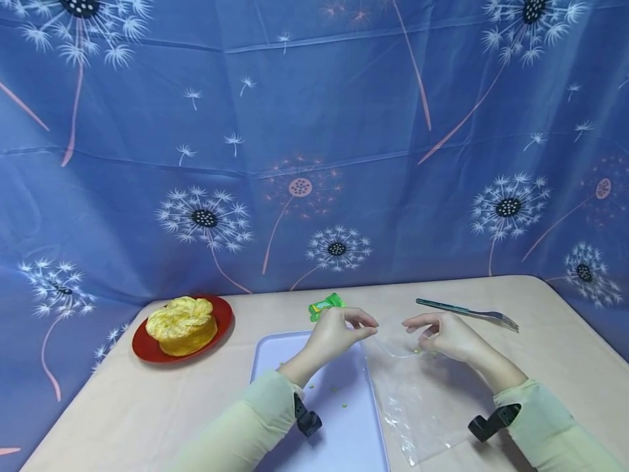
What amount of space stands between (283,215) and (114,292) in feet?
1.464

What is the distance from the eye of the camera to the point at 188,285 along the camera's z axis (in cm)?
77.5

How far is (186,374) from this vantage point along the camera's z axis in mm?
613

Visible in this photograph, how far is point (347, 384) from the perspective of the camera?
53.8cm

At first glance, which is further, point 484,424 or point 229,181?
point 229,181

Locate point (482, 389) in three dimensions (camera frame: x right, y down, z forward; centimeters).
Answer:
(29.0, 29.4, 50.2)

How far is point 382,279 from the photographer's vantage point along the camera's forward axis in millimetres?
736

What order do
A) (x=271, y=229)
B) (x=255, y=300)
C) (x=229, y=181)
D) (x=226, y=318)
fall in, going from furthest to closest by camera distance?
(x=255, y=300) → (x=226, y=318) → (x=271, y=229) → (x=229, y=181)

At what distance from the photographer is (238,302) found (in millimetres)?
799

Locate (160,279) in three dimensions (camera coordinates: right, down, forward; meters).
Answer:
(-0.351, 0.111, 0.730)

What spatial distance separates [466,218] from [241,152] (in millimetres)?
476

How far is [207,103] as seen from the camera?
0.473 m

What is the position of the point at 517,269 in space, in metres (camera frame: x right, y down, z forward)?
(0.525, 0.095, 0.746)

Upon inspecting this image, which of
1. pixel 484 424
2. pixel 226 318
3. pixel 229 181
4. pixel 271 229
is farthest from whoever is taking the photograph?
pixel 226 318

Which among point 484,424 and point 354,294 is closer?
point 484,424

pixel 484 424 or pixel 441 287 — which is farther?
pixel 441 287

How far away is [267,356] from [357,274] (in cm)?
27.8

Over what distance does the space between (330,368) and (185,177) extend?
0.467 meters

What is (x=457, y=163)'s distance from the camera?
0.547m

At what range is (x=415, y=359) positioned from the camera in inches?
22.06

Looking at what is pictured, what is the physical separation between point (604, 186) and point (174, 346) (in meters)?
0.882

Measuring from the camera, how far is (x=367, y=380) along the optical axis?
21.16 inches

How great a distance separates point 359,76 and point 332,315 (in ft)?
1.329
